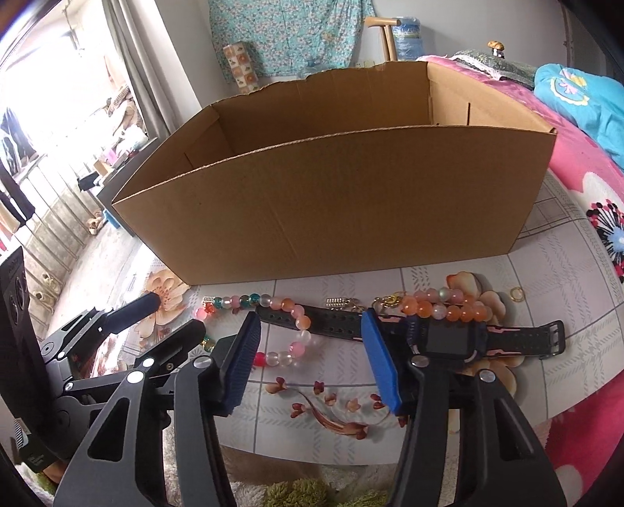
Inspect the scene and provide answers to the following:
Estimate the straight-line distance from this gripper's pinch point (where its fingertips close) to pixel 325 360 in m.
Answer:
0.036

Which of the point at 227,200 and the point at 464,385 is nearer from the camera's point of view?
the point at 464,385

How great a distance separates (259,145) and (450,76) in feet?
0.864

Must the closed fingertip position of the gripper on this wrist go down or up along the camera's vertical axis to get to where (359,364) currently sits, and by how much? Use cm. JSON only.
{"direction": "down", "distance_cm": 3.1}

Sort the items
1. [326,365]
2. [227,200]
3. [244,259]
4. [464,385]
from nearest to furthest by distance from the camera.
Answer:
[464,385], [227,200], [326,365], [244,259]

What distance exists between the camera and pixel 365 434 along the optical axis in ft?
0.363

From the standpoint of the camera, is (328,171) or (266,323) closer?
(328,171)

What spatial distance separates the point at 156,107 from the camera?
124.5 cm

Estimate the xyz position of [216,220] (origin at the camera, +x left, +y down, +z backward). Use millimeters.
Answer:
(56, -23, -137)

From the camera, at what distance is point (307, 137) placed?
29.9cm

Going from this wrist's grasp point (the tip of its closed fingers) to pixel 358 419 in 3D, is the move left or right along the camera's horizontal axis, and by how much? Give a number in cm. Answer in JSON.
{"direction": "right", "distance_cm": 2.8}

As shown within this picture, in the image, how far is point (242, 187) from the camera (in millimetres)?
115

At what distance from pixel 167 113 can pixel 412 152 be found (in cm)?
195.8

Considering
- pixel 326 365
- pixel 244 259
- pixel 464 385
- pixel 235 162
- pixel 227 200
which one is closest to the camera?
pixel 464 385

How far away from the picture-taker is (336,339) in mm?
154

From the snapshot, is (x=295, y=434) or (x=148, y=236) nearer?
(x=295, y=434)

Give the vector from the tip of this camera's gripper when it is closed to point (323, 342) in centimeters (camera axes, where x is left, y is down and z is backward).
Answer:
(-0.8, 2.0, -2.6)

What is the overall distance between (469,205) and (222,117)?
1.021 ft

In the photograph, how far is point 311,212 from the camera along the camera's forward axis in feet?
0.425

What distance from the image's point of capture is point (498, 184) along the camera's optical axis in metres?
0.099

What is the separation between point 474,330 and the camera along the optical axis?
11.5 centimetres

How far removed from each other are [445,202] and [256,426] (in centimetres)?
18.0

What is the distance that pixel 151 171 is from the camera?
6.75 inches

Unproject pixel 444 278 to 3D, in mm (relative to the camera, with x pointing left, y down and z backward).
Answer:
(-100, 15, -158)

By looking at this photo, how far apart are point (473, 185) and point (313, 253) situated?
0.110 meters

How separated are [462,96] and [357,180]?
0.175 m

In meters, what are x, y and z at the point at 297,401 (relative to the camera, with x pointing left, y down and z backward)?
(0.008, 0.091, -0.134)
